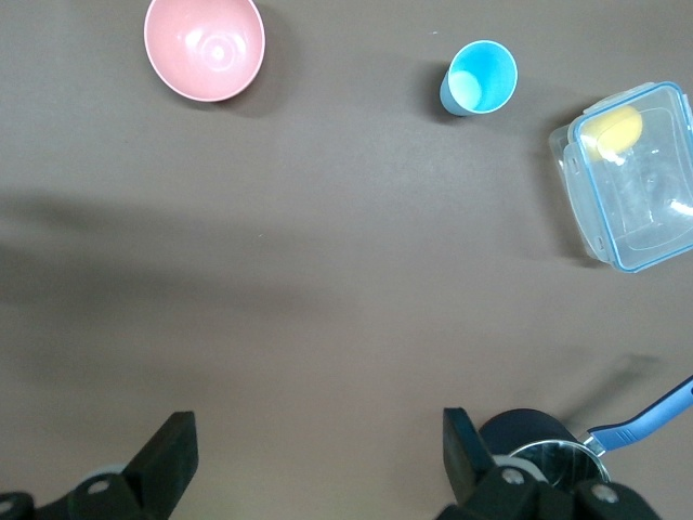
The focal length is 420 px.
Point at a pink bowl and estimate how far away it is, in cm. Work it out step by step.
Pixel: (206, 43)
Edge pixels: (146, 50), (263, 50)
Size in the image = 263 − 146 = 117 px
Actual size ≈ 13.2 cm
Distance from the camera = focal length × actual size ÷ size in the image = 420 × 13.2 ÷ 117 = 47.4 cm
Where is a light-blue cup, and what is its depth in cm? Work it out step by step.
Pixel: (480, 81)
Edge pixels: (478, 40), (478, 113)
Size in the image = 113 − 40 = 73 px
Actual size ≈ 8.5 cm
Distance from the camera = focal length × actual size ÷ size in the image = 420 × 8.5 ÷ 73 = 48.9 cm
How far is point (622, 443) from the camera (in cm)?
54.1
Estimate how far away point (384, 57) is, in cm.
52.2
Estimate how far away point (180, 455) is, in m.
0.134
